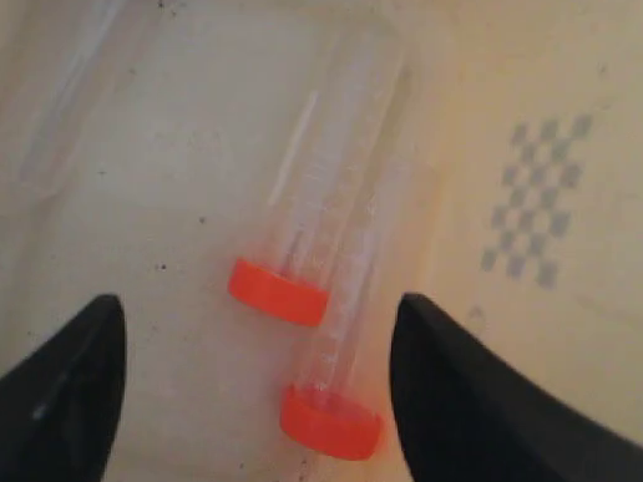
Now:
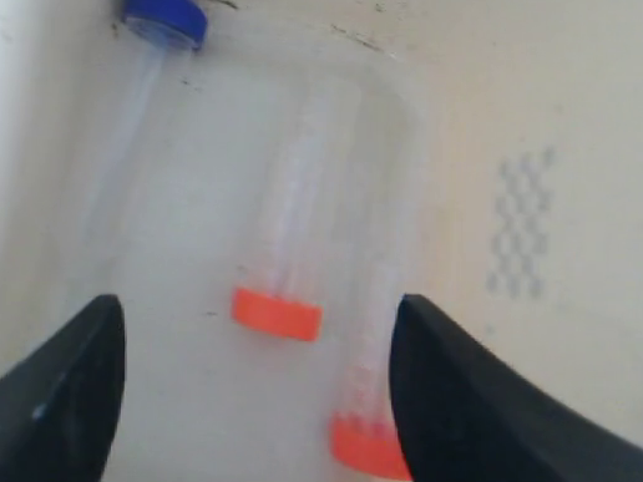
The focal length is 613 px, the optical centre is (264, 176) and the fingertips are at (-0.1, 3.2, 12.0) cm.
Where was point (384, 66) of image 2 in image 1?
[389, 8]
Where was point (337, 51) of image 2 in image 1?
out of view
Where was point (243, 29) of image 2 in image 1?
out of view
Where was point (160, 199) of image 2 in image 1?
[120, 137]
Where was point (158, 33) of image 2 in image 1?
out of view
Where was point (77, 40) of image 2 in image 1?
out of view
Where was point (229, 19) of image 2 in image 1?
out of view
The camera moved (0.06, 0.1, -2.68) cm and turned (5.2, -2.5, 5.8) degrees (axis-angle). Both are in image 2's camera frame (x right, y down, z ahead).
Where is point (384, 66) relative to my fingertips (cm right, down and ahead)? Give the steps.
In image 1: (389, 8)
Lens distortion: small
Without the rotation = (389, 8) rotated by (-5.2, 2.5, -5.8) degrees = (399, 52)
Parallax in x = 399 - 384 = 15 px
Pixels from centre = 399 - 264 = 135 px
Depth = (focal length × move right - pixels from centre × move ahead) / parallax = (613 × 0.06 - 135 × (-2.68)) / 15 = (36.78 - (-361.8)) / 15 = 398.58 / 15 = 26.6 cm
Right of the camera = (x - centre x) × depth / focal length = (384 - 264) × 26.6 / 613 = 5.2 cm
Down from the camera = (y - centre y) × depth / focal length = (66 - 176) × 26.6 / 613 = -4.8 cm
From the fingertips = (right, down, depth) - fingertips = (5.2, -4.8, 26.6) - (-0.1, 3.2, 12.0) = (5.3, -8.0, 14.6) cm
Is that point where the fingertips would close? no
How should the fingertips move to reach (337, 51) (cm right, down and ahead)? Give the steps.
In image 1: out of view, so can't triangulate
Estimated depth ≈ 25.9 cm
Right of the camera = (x - centre x) × depth / focal length = (337 - 264) × 25.9 / 613 = 3.1 cm
Down from the camera = (y - centre y) × depth / focal length = (51 - 176) × 25.9 / 613 = -5.3 cm
From the fingertips = (right, down, depth) - fingertips = (3.1, -5.3, 25.9) - (-0.1, 3.2, 12.0) = (3.2, -8.5, 13.9) cm
Is that point where the fingertips would close? no
